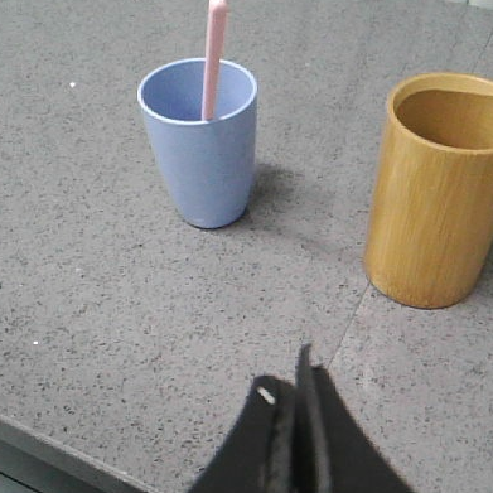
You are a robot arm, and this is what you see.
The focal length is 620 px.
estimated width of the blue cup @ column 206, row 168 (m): 0.069
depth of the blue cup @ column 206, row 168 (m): 0.413
